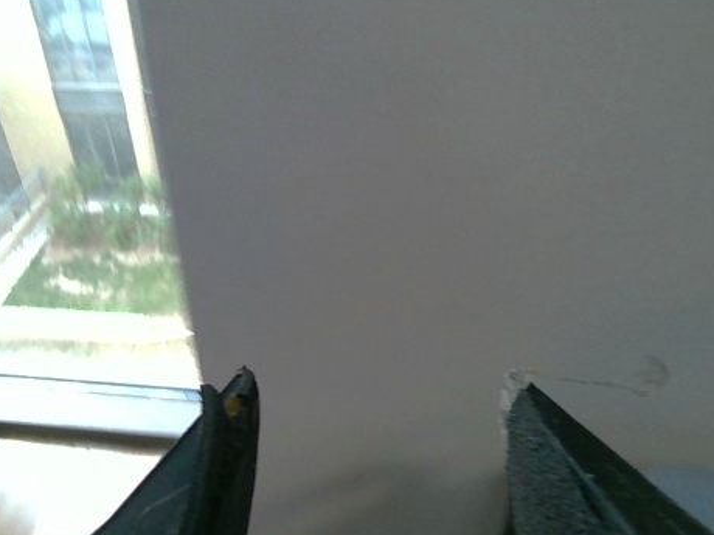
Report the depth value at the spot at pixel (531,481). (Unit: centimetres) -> 8.9 cm
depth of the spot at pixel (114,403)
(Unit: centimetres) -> 108.5 cm
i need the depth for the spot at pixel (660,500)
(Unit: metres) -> 0.072 m
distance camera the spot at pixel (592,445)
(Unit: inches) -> 3.2 in
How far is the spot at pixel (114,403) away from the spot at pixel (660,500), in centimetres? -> 113.9 cm
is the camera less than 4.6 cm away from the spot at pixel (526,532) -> no
